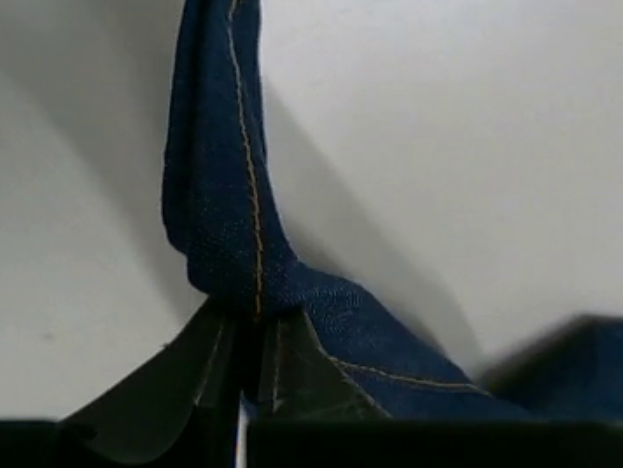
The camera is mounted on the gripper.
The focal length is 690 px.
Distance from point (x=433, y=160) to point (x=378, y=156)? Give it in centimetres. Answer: 2.7
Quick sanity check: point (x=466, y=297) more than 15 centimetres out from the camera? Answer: yep
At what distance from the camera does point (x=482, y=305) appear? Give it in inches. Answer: 14.8
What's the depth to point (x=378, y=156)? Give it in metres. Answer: 0.312
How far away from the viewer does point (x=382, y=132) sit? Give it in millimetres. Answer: 306
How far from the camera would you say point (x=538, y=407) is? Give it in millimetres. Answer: 422
